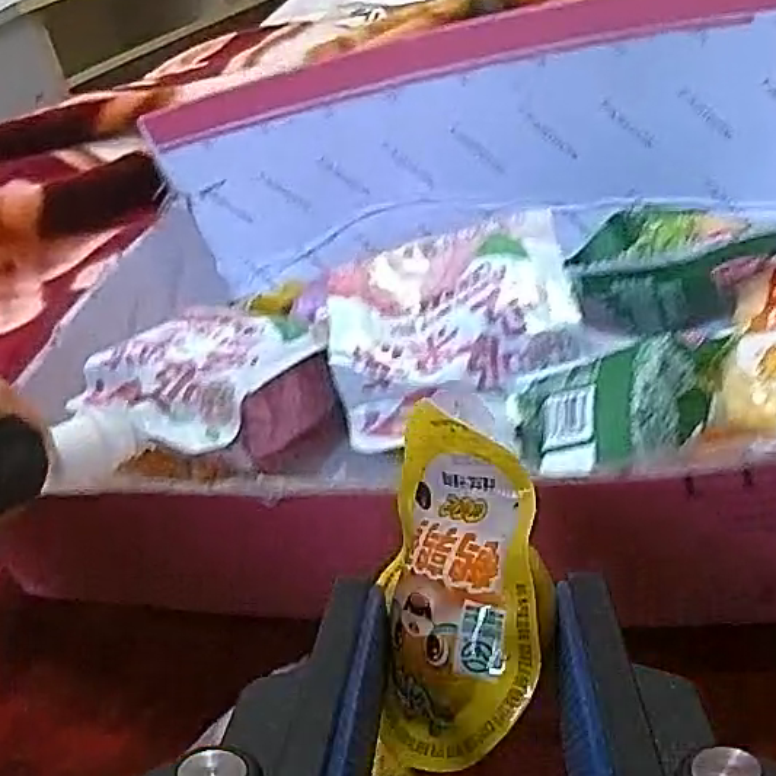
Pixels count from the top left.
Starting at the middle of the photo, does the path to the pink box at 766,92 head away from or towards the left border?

away from

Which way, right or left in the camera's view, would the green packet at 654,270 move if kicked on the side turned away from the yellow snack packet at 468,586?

left

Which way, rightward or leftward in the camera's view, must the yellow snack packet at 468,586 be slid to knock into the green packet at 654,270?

rightward

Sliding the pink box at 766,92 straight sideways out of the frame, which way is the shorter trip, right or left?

right

